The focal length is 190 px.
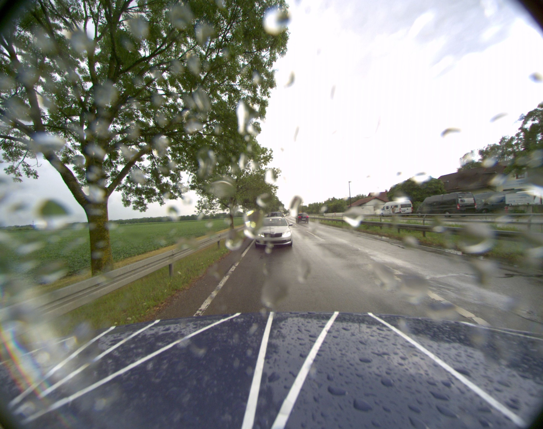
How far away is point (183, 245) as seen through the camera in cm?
1852

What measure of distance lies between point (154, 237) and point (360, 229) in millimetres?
28003

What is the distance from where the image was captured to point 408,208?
98.3ft

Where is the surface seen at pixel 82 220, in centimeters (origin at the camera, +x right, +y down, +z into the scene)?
(-614, 14, 615)

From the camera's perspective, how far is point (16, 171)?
752 cm

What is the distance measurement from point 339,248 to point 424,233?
4506 mm

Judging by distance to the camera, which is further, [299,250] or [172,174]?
[172,174]

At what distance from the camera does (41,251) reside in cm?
1986

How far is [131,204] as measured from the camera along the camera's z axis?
1049 centimetres

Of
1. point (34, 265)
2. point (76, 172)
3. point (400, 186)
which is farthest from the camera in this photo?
point (400, 186)

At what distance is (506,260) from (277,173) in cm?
2358

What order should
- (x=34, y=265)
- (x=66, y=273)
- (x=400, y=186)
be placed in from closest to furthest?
(x=66, y=273) < (x=34, y=265) < (x=400, y=186)

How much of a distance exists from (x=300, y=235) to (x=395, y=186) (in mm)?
31751

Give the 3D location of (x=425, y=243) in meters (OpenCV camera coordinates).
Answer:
(7.15, 1.23, 8.91)

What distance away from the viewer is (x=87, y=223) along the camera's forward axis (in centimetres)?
616

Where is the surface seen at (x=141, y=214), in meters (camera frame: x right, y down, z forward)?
(-7.70, -0.14, 11.22)

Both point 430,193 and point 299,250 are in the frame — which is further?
point 430,193

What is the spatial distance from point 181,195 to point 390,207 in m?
33.1

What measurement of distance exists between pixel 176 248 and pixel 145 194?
7406mm

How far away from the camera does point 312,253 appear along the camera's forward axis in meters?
7.98

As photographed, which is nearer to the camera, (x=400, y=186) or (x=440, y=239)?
(x=440, y=239)

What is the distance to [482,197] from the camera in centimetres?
2377

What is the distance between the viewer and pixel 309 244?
32.7ft
